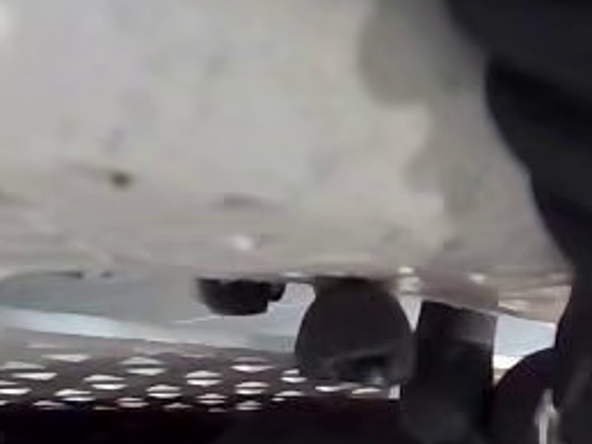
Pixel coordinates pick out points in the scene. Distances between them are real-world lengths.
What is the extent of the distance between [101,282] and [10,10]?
56mm

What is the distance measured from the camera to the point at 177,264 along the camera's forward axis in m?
0.093

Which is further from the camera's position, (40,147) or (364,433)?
(364,433)

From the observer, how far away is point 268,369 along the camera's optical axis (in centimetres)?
15.4

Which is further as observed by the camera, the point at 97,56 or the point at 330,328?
the point at 330,328

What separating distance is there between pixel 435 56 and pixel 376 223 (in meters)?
0.025

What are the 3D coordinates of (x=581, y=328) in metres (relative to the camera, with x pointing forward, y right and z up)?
(0.082, 0.035, -0.013)

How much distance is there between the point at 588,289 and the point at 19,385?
0.132 meters

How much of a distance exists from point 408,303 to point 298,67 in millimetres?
63

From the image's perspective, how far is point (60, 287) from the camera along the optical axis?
0.103 m

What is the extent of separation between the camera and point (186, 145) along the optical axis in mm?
67

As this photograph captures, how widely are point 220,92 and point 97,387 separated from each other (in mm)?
120

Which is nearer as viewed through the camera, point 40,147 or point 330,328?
point 40,147

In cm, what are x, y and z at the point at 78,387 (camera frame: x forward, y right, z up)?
(16.3, -5.3, -4.0)

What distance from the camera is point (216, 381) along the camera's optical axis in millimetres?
164

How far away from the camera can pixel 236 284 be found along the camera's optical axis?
105mm

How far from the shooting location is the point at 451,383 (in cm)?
11.3

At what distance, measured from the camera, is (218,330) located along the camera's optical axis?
12.8cm

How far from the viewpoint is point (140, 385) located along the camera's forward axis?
6.56 inches

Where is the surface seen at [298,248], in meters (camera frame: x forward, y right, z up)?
(0.089, 0.000, -0.004)

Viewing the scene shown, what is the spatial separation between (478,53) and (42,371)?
0.116 meters
